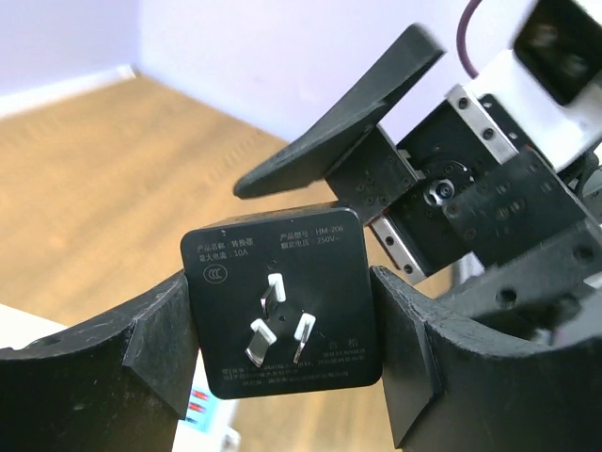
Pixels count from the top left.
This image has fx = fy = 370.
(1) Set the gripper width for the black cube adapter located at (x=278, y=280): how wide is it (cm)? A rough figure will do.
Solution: about 6 cm
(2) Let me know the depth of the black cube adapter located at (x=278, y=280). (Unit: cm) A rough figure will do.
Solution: about 12 cm
